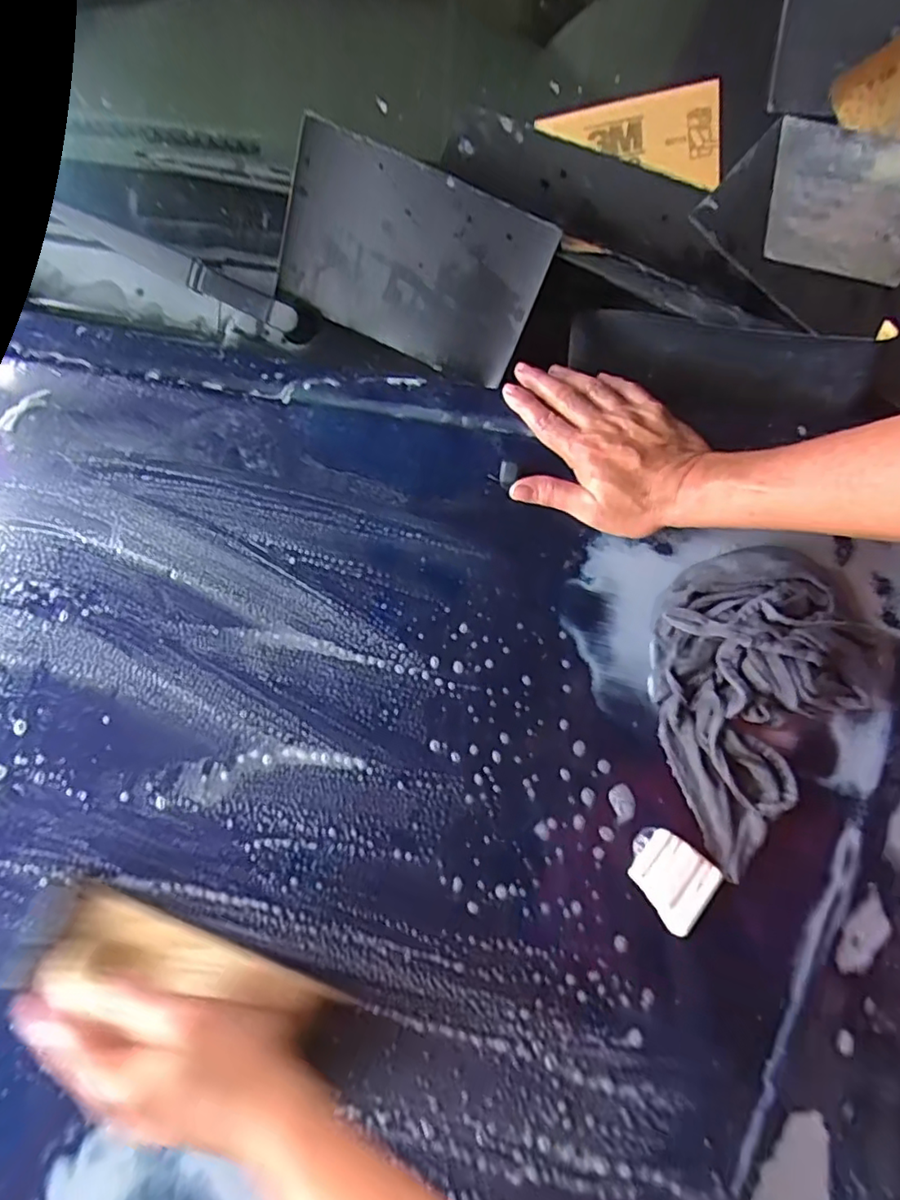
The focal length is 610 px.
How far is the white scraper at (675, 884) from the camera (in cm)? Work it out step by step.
Endpoints: (633, 841), (710, 903)
True size: about 6.9 cm
Size in the image = sqrt((710 - 633)^2 + (903 - 841)^2) = 99 px
Depth = focal length * true size / size in the image = 610 * 6.9 / 99 = 42.5 cm
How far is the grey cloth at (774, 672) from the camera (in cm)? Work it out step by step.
Endpoints: (739, 549), (739, 882)
True size: about 23.8 cm
Size in the image = 882 - 549 = 333 px
Depth = focal length * true size / size in the image = 610 * 23.8 / 333 = 43.6 cm
